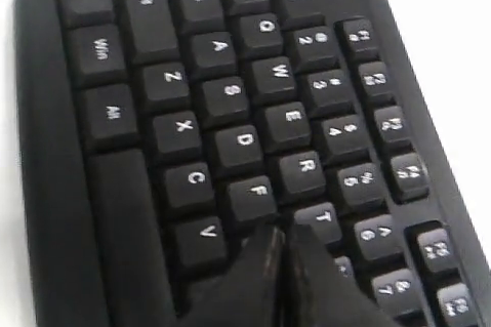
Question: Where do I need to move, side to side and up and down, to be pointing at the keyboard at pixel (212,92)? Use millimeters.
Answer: left 23 mm and up 29 mm

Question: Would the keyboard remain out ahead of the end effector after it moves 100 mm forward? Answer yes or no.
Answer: no

